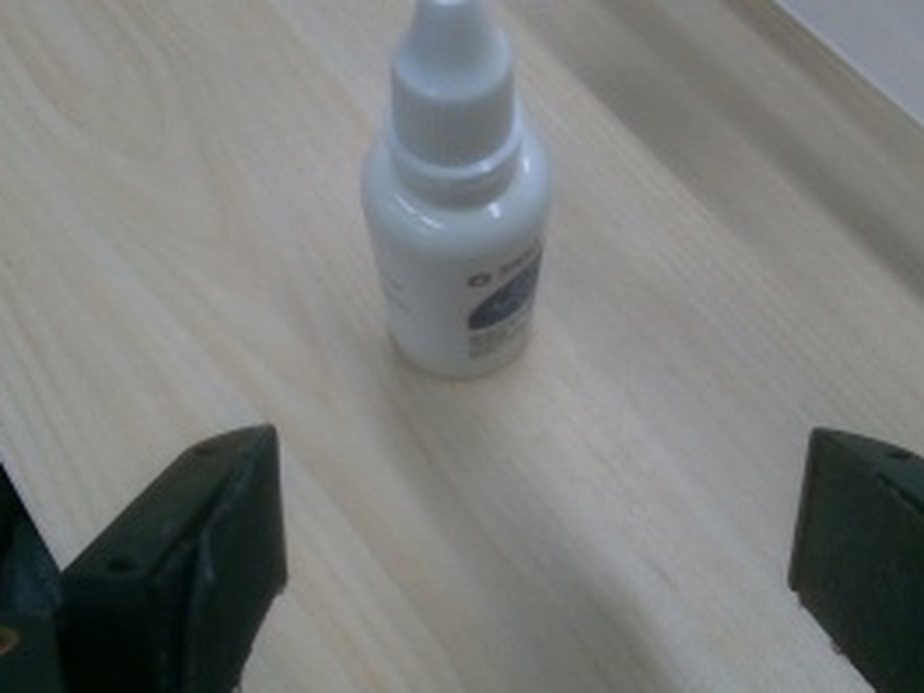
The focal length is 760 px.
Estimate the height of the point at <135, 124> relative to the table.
0 mm

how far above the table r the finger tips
40 mm

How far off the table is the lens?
148 mm

